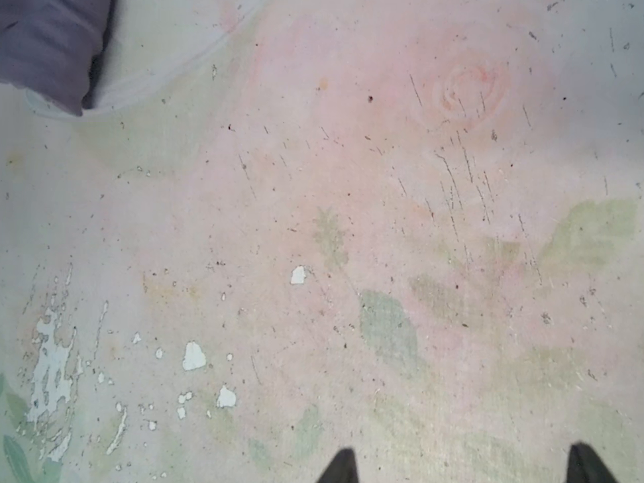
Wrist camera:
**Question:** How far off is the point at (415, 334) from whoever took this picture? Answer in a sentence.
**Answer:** It's roughly 238mm from the lens.

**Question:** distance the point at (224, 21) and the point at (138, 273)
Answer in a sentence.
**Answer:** It's about 172mm.

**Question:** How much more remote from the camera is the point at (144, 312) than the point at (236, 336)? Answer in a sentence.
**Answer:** I'd say 49mm.

